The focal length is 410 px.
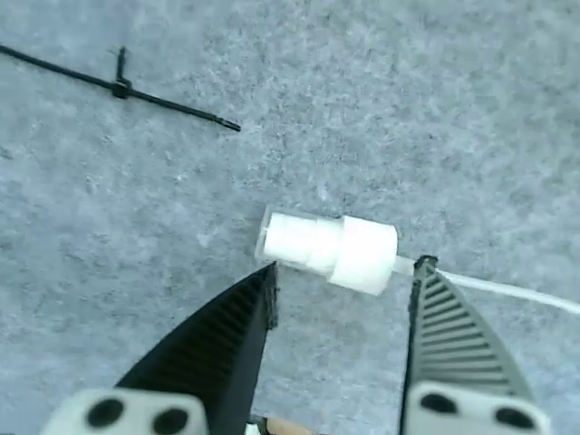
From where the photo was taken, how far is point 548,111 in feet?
0.37

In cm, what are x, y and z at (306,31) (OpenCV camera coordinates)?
(0.4, -4.8, 10.6)

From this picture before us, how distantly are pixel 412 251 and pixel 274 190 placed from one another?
0.174 ft

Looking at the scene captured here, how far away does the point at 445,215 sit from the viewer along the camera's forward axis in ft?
0.44

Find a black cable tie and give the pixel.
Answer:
[119,86]

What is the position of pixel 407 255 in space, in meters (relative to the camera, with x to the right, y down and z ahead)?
(0.041, 0.013, 0.143)

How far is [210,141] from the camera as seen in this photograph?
124 millimetres

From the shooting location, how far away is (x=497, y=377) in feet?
0.26

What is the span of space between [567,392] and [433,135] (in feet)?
0.48

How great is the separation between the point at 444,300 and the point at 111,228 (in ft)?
0.37

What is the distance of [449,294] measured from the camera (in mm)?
107

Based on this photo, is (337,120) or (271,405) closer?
(337,120)

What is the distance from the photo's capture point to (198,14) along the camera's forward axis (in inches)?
4.16

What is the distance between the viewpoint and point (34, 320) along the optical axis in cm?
17.9

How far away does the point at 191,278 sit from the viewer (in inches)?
6.18

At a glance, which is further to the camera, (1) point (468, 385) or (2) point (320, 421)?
(2) point (320, 421)

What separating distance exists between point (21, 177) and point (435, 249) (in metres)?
0.14

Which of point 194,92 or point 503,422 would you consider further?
point 194,92
